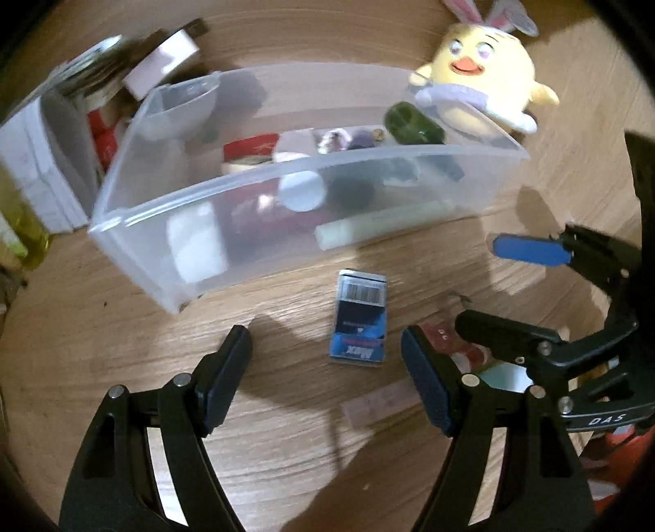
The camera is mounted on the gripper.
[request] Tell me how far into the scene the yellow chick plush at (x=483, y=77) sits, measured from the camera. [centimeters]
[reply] 19.0
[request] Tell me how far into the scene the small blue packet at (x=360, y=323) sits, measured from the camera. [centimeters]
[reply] 12.4
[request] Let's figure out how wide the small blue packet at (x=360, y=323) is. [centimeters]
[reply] 2.7
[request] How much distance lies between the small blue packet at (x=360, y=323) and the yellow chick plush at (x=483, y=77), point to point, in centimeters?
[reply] 30.6
